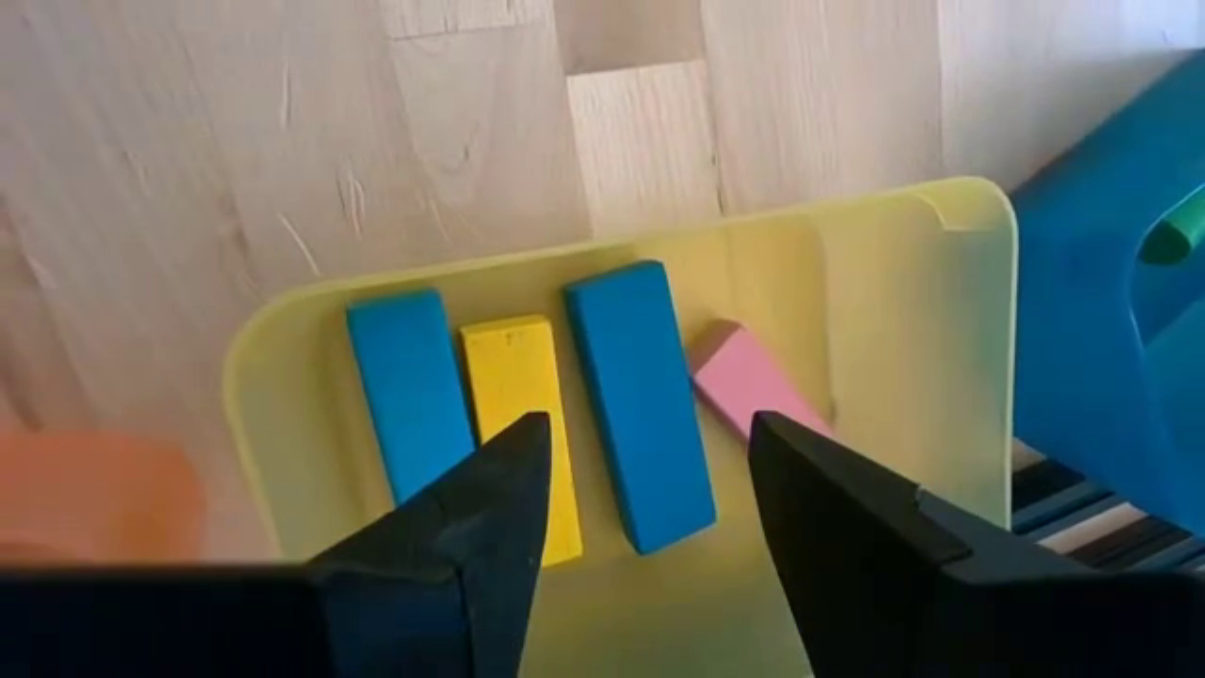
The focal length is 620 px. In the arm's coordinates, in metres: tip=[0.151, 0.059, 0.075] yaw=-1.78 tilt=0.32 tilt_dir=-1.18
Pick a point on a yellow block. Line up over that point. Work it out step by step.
Yellow block: at (513, 368)
Going straight down, the gripper lands at: (560, 348)
Offset right in the image ≈ -0.017 m
Offset up in the image ≈ -0.002 m
Image right, in the arm's axes = (cos(yaw), sin(yaw)) = (cos(-1.78), sin(-1.78)) = (-0.208, -0.978)
Image up, in the arm's axes = (-sin(yaw), cos(yaw)) = (0.978, -0.208)
Move = offset right · image right + offset up · image up = -0.017 · (-0.208, -0.978) + (-0.002) · (0.978, -0.208) = (0.002, 0.017) m
Target = tip + move = (0.151, 0.059) + (0.002, 0.017) = (0.153, 0.076) m
Length of the move = √(0.002² + 0.017²) = 0.017 m
Lined up already (within 0.02 m)? 0.017 < 0.02, so yes
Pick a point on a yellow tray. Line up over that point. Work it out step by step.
Yellow tray: at (885, 322)
Going straight down, the gripper lands at: (560, 348)
Offset right in the image ≈ 0.125 m
Offset up in the image ≈ 0.002 m
Image right, in the arm's axes = (cos(yaw), sin(yaw)) = (cos(-1.78), sin(-1.78)) = (-0.208, -0.978)
Image up, in the arm's axes = (-sin(yaw), cos(yaw)) = (0.978, -0.208)
Move = offset right · image right + offset up · image up = 0.125 · (-0.208, -0.978) + 0.002 · (0.978, -0.208) = (-0.024, -0.123) m
Target = tip + move = (0.151, 0.059) + (-0.024, -0.123) = (0.127, -0.064) m
Length of the move = √((-0.024)² + (-0.123)²) = 0.125 m
Lined up already (within 0.02 m)? 0.125 ≥ 0.02, so no
